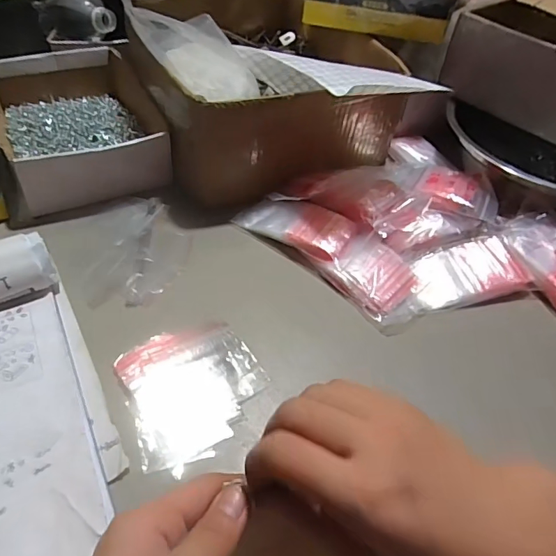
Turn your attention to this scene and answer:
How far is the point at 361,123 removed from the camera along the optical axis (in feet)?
1.65

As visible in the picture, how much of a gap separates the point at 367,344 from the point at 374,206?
5.48 inches

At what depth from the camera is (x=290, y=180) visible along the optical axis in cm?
52.1

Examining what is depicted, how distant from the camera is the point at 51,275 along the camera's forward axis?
37.3cm

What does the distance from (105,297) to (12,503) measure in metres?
0.17

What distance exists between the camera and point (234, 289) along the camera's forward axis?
0.41 m

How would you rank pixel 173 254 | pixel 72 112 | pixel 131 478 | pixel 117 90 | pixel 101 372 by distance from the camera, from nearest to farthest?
pixel 131 478
pixel 101 372
pixel 173 254
pixel 72 112
pixel 117 90

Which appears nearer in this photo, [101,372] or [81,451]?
[81,451]

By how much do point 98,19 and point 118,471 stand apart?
0.57m

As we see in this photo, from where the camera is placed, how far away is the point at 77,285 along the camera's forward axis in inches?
15.50

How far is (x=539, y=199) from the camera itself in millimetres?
485

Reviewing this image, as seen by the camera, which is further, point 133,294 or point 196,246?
point 196,246

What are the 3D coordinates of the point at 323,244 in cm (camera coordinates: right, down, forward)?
(4.2, -3.2, 43.1)

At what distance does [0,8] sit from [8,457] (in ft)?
1.90

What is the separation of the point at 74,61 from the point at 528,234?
1.951ft

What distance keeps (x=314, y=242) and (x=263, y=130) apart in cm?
13.3

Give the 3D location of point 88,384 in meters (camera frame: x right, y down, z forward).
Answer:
(-0.141, 0.079, 0.335)

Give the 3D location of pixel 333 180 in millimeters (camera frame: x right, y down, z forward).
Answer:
(55, -99, 462)

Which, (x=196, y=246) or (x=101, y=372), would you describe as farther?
(x=196, y=246)

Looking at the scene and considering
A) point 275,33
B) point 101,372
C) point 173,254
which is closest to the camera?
point 101,372

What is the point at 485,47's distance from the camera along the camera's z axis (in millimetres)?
523

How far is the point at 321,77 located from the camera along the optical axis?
413mm

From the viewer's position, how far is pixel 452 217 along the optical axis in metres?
0.49
